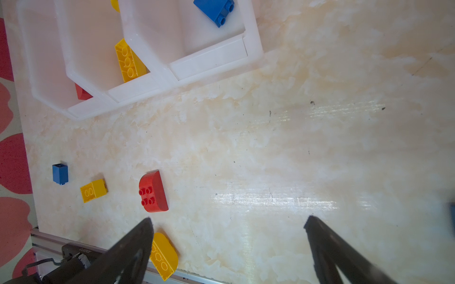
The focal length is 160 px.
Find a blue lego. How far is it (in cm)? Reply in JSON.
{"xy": [59, 169], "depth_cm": 37.3}
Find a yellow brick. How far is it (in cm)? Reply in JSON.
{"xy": [95, 189], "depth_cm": 31.2}
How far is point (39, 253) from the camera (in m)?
0.486
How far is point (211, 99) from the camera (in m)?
0.220
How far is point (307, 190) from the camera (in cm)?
18.1
